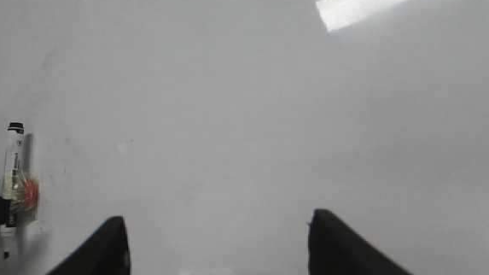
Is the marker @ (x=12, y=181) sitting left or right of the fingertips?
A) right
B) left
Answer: B
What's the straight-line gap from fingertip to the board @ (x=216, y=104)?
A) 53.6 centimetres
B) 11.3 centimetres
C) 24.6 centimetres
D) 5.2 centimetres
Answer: C
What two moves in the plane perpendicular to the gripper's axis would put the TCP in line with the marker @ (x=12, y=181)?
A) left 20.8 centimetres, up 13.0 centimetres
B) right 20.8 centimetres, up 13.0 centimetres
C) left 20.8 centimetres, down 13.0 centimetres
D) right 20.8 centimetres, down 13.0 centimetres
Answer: C
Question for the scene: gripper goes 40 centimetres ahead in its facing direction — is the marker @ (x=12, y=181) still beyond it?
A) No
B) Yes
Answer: A
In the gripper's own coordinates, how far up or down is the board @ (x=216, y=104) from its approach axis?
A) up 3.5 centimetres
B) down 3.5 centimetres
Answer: B
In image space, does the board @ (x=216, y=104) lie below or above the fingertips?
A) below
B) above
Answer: B
